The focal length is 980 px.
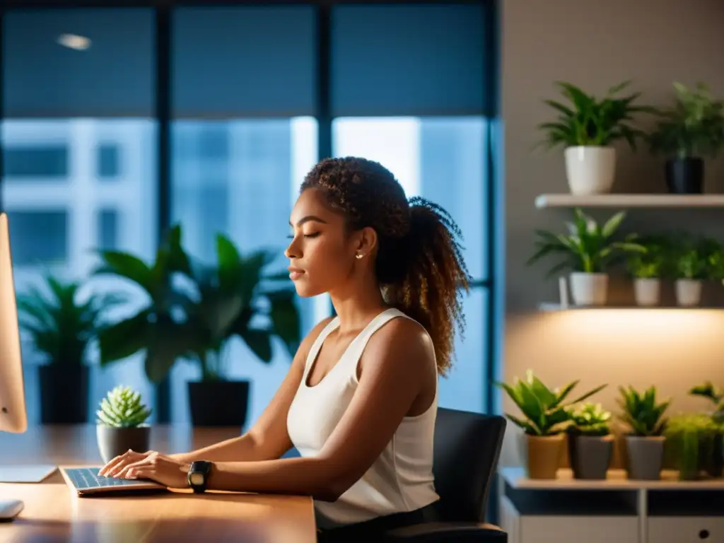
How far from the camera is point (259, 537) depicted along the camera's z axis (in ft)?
4.63

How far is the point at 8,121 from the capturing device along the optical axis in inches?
177

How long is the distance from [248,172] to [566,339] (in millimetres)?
1629

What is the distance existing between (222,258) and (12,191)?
126cm

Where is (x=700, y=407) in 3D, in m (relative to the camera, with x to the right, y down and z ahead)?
(1.37, 0.55, 3.96)

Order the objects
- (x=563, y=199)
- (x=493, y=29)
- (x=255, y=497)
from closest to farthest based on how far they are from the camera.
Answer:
(x=255, y=497)
(x=563, y=199)
(x=493, y=29)

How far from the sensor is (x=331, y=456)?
1.78 metres

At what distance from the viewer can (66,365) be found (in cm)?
396

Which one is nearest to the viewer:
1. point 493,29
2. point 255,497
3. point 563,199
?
point 255,497

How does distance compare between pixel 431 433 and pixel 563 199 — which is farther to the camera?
pixel 563 199

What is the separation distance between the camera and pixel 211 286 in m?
3.86

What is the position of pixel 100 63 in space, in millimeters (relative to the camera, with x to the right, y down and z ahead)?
(-1209, -958, 4500)

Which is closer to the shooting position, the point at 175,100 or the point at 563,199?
the point at 563,199

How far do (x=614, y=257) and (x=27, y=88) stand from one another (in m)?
2.73

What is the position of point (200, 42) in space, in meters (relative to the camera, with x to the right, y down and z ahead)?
(-0.74, -1.05, 4.48)

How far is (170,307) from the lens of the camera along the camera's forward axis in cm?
389

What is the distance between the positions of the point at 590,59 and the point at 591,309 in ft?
3.44

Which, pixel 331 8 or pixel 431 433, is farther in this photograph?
pixel 331 8

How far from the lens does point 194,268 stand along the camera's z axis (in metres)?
3.91

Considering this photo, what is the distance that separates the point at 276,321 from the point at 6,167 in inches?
63.0

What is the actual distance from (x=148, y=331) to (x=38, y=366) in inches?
20.9

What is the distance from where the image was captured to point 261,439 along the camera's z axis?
219 centimetres

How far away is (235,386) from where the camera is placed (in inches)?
145
